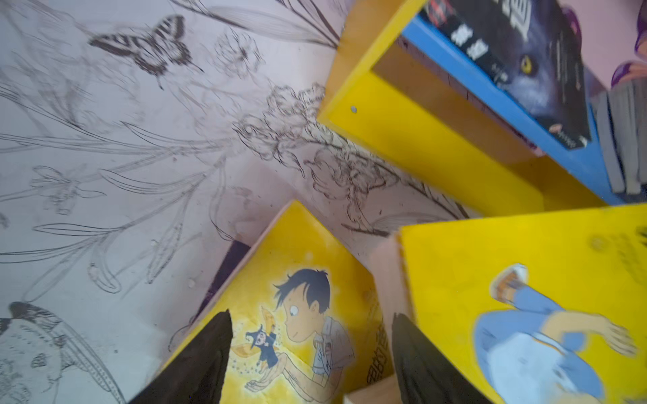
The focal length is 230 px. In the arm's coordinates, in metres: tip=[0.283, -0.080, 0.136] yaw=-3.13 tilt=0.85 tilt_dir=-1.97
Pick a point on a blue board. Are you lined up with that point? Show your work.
Blue board: pixel (439, 51)
Going straight down, the gripper lands at: (261, 304)
Error right in the picture ≈ 0.109 m
Error up in the picture ≈ 0.177 m
Picture right, in the arm's axes = (cos(yaw), sin(yaw)) = (cos(-3.13), sin(-3.13)) = (-1.000, -0.012)
Picture up, in the arm's axes = (-sin(yaw), cos(yaw)) = (0.012, -1.000)
Move = error right * picture right + error up * picture up = 0.109 * (-1.000, -0.012) + 0.177 * (0.012, -1.000) = (-0.107, -0.178) m
Target = tip + move = (0.283, -0.080) + (-0.107, -0.178) = (0.176, -0.258) m
Distance to move = sqrt((-0.107)^2 + (-0.178)^2) = 0.208 m
Lined up (within 0.02 m)? 0.208 >= 0.02, so no
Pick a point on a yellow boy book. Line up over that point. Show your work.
Yellow boy book: pixel (308, 351)
Going straight down, the gripper lands at: (261, 304)
Error right in the picture ≈ 0.040 m
Error up in the picture ≈ -0.034 m
Picture right, in the arm's axes = (cos(yaw), sin(yaw)) = (cos(-3.13), sin(-3.13)) = (-1.000, -0.012)
Picture up, in the arm's axes = (-sin(yaw), cos(yaw)) = (0.012, -1.000)
Move = error right * picture right + error up * picture up = 0.040 * (-1.000, -0.012) + (-0.034) * (0.012, -1.000) = (-0.040, 0.034) m
Target = tip + move = (0.283, -0.080) + (-0.040, 0.034) = (0.243, -0.046) m
Distance to move = sqrt((-0.040)^2 + 0.034^2) = 0.052 m
Lined up before moving (within 0.02 m)? 0.052 >= 0.02, so no
